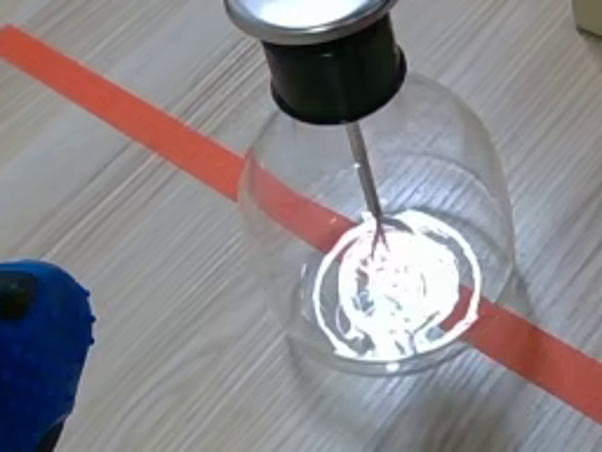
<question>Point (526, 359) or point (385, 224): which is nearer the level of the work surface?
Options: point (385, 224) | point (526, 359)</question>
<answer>point (526, 359)</answer>
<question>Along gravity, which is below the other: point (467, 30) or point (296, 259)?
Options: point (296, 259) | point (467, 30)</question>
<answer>point (467, 30)</answer>
